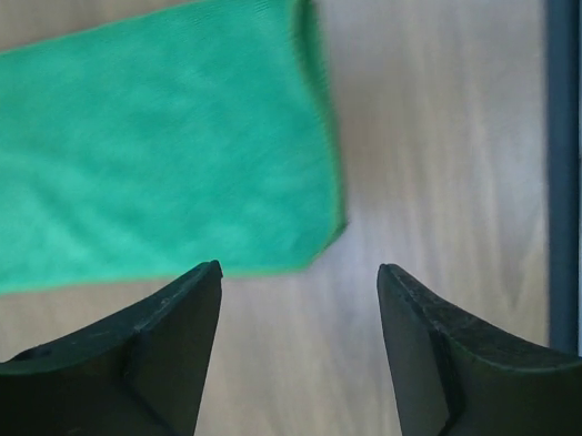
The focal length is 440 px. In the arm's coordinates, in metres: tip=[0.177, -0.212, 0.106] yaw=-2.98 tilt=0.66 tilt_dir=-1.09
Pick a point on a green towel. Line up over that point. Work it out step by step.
Green towel: at (160, 142)
Going straight down, the gripper lands at: (345, 208)
Offset right in the image: about -0.104 m
Offset up in the image: about 0.036 m
Image right, in the arm's axes = (cos(yaw), sin(yaw)) = (cos(-2.98), sin(-2.98)) = (-0.987, -0.161)
Image up, in the arm's axes = (-sin(yaw), cos(yaw)) = (0.161, -0.987)
Move = offset right * image right + offset up * image up = -0.104 * (-0.987, -0.161) + 0.036 * (0.161, -0.987) = (0.108, -0.019) m
New position = tip + move = (0.177, -0.212) + (0.108, -0.019) = (0.285, -0.231) m
Distance to move = sqrt(0.108^2 + (-0.019)^2) = 0.110 m
Lined up before the move (within 0.02 m)? 0.110 >= 0.02, so no
